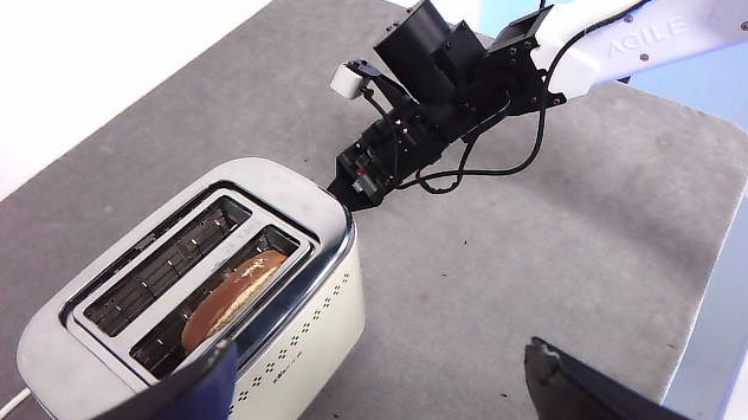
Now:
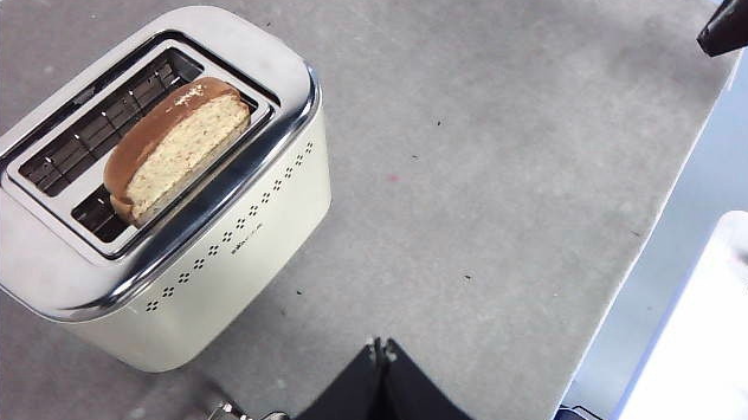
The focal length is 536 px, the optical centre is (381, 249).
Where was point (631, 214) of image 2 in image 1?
[664, 326]
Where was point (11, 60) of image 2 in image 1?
[75, 202]
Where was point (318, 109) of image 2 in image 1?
[354, 242]
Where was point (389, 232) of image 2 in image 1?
[424, 351]
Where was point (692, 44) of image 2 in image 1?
[705, 158]
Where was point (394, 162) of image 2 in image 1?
[425, 281]
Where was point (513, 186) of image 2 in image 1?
[542, 301]
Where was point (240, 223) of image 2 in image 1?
[282, 353]
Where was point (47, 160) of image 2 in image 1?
[109, 300]
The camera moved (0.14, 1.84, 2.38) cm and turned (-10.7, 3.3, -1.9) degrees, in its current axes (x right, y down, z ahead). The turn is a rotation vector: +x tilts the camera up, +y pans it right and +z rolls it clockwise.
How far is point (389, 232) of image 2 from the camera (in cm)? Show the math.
Same point in image 1: (424, 351)
Lens distortion: small
With the camera's turn undone = (424, 351) rotated by (10.7, -3.3, 1.9) degrees = (391, 250)
Parallax in y = 250 - 232 = 18 px
Pixels from centre = 250 - 249 = 1 px
Depth = (focal length · move down - pixels from centre · move ahead) / parallax = (536 · 1.84 - 1 · 2.38) / 18 = (986.24 - 2.38) / 18 = 983.86 / 18 = 54.7 cm
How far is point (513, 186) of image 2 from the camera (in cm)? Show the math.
Same point in image 1: (542, 301)
Lens distortion: small
With the camera's turn undone = (542, 301) rotated by (10.7, -3.3, 1.9) degrees = (508, 205)
Parallax in y = 205 - 186 = 19 px
Pixels from centre = 205 - 249 = -44 px
Depth = (focal length · move down - pixels from centre · move ahead) / parallax = (536 · 1.84 - (-44) · 2.38) / 19 = (986.24 - (-104.72)) / 19 = 1090.96 / 19 = 57.4 cm
